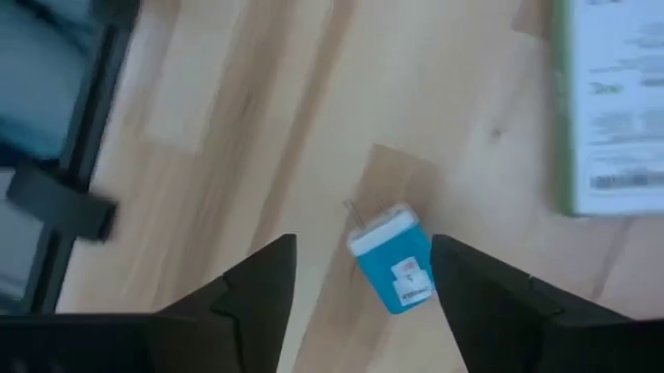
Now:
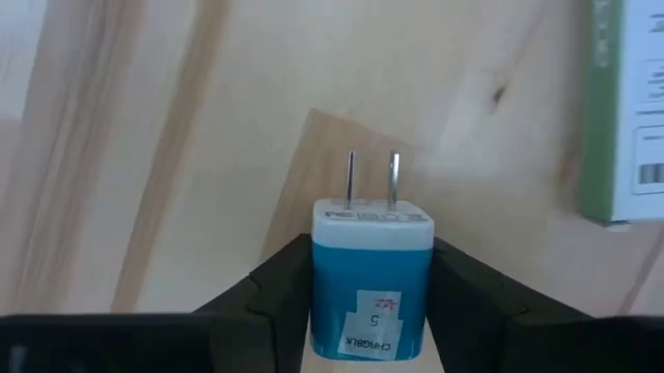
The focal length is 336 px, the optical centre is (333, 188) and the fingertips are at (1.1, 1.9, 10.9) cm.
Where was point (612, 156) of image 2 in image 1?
[574, 171]
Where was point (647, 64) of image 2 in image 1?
[592, 113]
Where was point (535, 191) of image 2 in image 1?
[527, 198]
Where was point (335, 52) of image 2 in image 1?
[390, 107]
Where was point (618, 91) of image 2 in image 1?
[574, 130]
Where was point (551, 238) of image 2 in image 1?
[540, 231]
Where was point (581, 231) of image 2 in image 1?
[562, 226]
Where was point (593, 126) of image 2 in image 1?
[563, 152]
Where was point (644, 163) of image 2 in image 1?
[596, 175]
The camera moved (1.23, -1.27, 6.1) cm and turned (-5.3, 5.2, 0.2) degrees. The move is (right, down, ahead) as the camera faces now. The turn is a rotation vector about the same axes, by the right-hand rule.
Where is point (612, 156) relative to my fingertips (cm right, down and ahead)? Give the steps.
In image 1: (574, 171)
Lens distortion: small
Corrected for the turn = (574, 171) rotated by (5.3, -5.2, -0.2) degrees = (532, 141)
Shift in x = 532 - 612 = -80 px
Pixels from centre = 532 - 333 = 199 px
Depth = (focal length * move right - pixels from centre * move ahead) / shift = (336 * 1.23 - 199 * 6.1) / (-80) = (413.28 - 1213.9) / (-80) = -800.62 / (-80) = 10.0 cm
Right of the camera = (x - centre x) * depth / focal length = (612 - 333) * 10.0 / 336 = 8.3 cm
Down from the camera = (y - centre y) * depth / focal length = (156 - 188) * 10.0 / 336 = -1.0 cm
From the fingertips = (right, down, depth) - fingertips = (8.3, -1.0, 10.0) - (1.1, 1.9, 10.9) = (7.2, -2.9, -0.9) cm
If I closed now, would that point be between the fingertips? no
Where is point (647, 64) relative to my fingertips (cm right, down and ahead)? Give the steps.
In image 1: (592, 113)
Lens distortion: small
Corrected for the turn = (592, 113) rotated by (5.3, -5.2, -0.2) degrees = (552, 85)
Shift in x = 552 - 647 = -95 px
Pixels from centre = 552 - 333 = 219 px
Depth = (focal length * move right - pixels from centre * move ahead) / shift = (336 * 1.23 - 219 * 6.1) / (-95) = (413.28 - 1335.9) / (-95) = -922.62 / (-95) = 9.7 cm
Right of the camera = (x - centre x) * depth / focal length = (647 - 333) * 9.7 / 336 = 9.1 cm
Down from the camera = (y - centre y) * depth / focal length = (64 - 188) * 9.7 / 336 = -3.6 cm
From the fingertips = (right, down, depth) - fingertips = (9.1, -3.6, 9.7) - (1.1, 1.9, 10.9) = (8.0, -5.5, -1.2) cm
If I closed now, would that point be between the fingertips? no
